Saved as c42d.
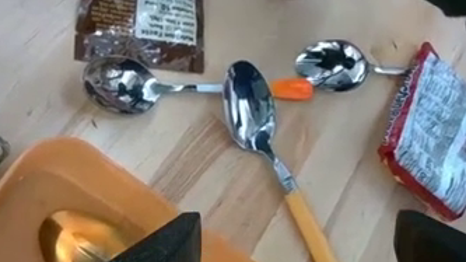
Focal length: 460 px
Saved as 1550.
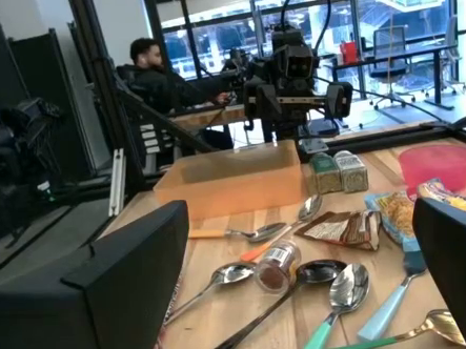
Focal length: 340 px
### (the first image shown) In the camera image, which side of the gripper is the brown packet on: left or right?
Left

